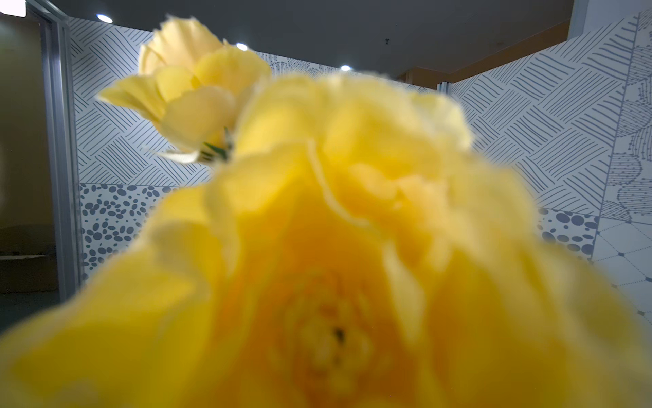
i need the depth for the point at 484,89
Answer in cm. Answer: ~65.0cm
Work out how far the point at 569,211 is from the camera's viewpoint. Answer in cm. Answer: ~47.4cm
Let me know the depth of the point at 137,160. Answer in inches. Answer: ~21.7in
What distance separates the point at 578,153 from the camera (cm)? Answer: ~46.3cm
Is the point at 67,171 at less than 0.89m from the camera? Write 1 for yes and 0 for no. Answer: 1
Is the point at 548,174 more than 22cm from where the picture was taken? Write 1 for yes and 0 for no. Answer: 1
